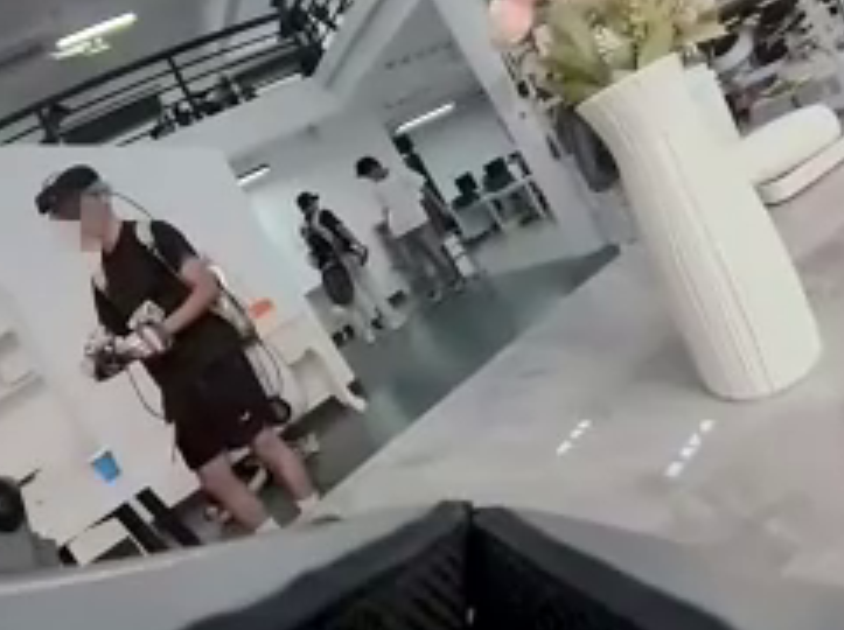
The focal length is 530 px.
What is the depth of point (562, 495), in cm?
37.0
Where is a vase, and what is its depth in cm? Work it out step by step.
Position in the image: (726, 278)
Edge pixels: (652, 256), (760, 206)
Size in pixels = sqrt((760 - 652)^2 + (256 - 206)^2) = 119 px
Physical size ≈ 8.0 cm
Distance from the camera = focal length * physical size / size in pixels = 530 * 8.0 / 119 = 35.6 cm
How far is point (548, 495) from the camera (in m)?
0.377
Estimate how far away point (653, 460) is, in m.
0.349
